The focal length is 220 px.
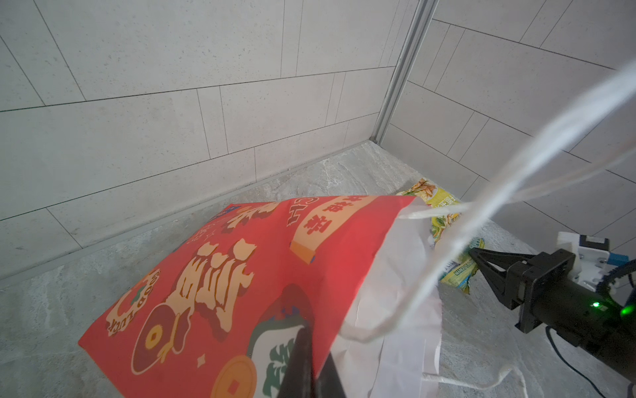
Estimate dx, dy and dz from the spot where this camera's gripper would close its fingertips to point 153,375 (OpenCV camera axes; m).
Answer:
(-0.091, 0.041, 0.033)

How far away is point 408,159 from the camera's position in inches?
30.75

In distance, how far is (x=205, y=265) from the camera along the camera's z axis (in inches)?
6.44

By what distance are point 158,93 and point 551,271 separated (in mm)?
575

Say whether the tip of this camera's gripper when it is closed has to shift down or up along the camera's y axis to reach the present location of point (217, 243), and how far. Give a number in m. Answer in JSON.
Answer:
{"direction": "up", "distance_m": 0.023}

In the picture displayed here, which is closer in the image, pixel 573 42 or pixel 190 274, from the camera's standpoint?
pixel 190 274

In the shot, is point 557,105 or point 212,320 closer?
point 212,320

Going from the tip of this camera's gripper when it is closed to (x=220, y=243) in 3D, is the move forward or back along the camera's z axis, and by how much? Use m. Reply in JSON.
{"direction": "forward", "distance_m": 0.082}

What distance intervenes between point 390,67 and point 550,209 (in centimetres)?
54.0

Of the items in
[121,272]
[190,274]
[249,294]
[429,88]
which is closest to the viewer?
[249,294]

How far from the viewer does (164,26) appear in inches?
11.51

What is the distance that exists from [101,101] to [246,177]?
0.879ft

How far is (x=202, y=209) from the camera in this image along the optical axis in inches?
16.94

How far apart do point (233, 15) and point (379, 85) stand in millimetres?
470

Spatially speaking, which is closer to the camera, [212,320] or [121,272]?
[212,320]

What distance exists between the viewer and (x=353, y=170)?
0.58m

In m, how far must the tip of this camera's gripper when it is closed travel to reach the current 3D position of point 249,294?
0.05

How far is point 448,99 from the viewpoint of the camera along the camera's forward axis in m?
0.63

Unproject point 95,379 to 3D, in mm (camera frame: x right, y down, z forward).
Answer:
(-242, 181, 247)

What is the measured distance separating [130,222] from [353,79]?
22.71 inches

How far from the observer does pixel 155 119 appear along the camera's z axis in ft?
1.13

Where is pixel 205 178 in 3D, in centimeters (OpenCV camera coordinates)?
(-21.5, -5.4, 45.7)

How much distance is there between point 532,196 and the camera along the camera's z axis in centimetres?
56.6

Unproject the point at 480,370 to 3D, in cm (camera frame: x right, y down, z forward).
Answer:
(25.3, 22.8, 32.9)

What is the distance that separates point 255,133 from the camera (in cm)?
47.4

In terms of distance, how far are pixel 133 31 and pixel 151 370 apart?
355mm

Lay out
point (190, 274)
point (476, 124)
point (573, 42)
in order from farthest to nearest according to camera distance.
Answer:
1. point (476, 124)
2. point (573, 42)
3. point (190, 274)
